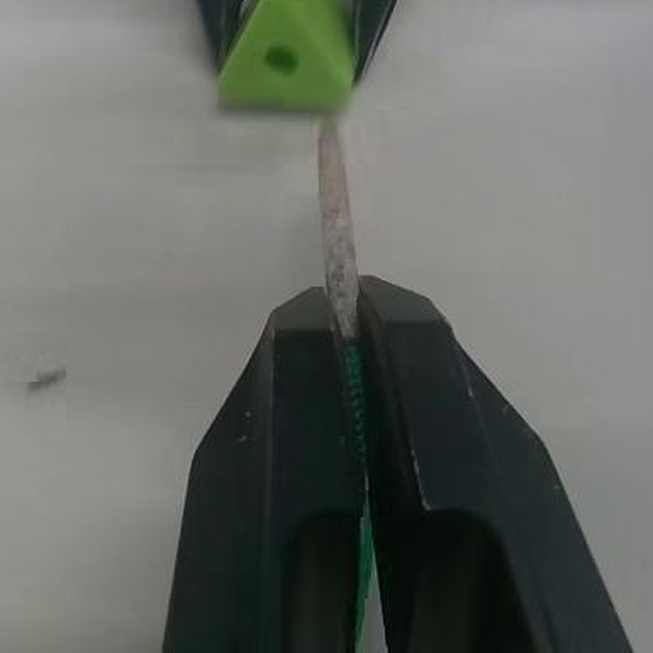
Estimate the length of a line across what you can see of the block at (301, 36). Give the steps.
Physical size ≈ 2.8 cm
Endpoints: (246, 12), (355, 60)
Apparent size = √((355 - 246)² + (60 - 12)²) = 119 px
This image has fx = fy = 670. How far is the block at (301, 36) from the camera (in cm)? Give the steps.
Distance from the camera = focal length · physical size / apparent size = 670 · 2.8 / 119 = 15.8 cm
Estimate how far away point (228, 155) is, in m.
0.155
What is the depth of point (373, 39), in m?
0.160
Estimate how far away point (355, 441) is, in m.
0.065
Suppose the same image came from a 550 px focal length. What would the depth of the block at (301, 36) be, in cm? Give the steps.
Distance from the camera = focal length · physical size / apparent size = 550 · 2.8 / 119 = 12.9 cm
